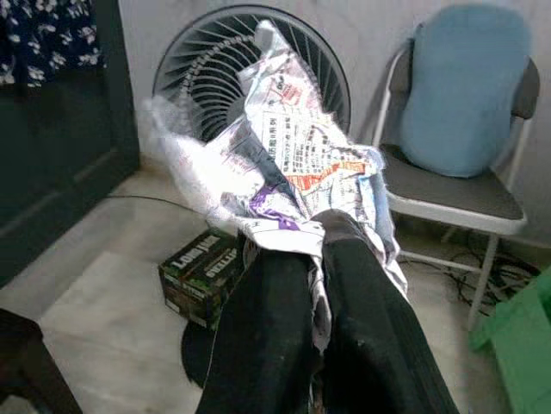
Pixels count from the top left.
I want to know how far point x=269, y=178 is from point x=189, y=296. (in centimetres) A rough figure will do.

83

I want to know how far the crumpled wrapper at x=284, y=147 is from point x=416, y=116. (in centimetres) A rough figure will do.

95

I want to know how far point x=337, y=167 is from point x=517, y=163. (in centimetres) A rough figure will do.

106

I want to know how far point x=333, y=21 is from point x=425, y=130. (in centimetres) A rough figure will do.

42

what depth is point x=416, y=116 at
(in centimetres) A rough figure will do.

95

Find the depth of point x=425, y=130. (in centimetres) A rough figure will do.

94

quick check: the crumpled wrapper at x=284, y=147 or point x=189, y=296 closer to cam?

crumpled wrapper at x=284, y=147

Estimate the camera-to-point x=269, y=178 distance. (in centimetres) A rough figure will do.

10

